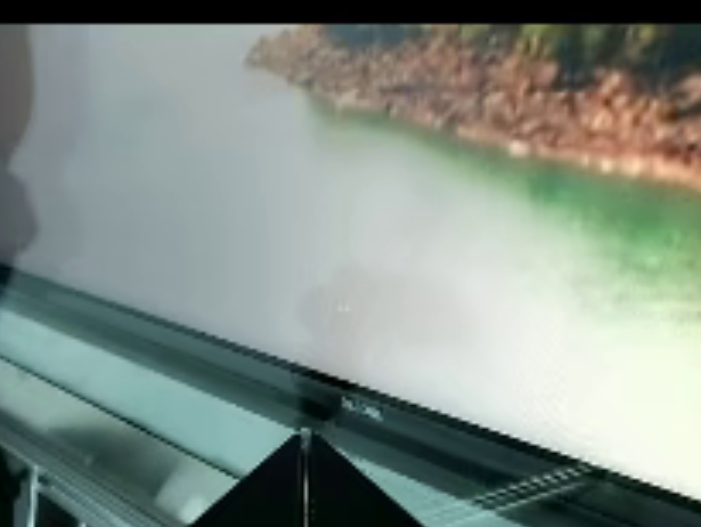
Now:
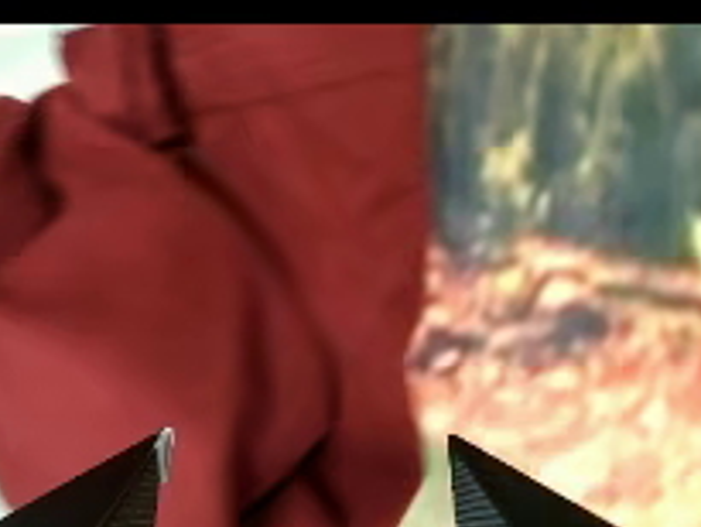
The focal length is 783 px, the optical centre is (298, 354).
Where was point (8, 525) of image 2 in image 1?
on the gripper
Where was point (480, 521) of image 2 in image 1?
on the gripper
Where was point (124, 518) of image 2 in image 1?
on the gripper
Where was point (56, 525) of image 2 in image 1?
on the gripper
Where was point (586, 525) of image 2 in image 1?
on the gripper
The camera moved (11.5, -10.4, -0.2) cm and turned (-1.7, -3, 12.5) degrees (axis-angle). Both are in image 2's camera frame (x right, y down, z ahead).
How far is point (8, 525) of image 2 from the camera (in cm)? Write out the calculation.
Same point in image 1: it moves with the camera, so can't triangulate
Estimated depth ≈ 14.7 cm
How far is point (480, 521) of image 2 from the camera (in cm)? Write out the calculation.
Same point in image 1: it moves with the camera, so can't triangulate
Estimated depth ≈ 17.8 cm
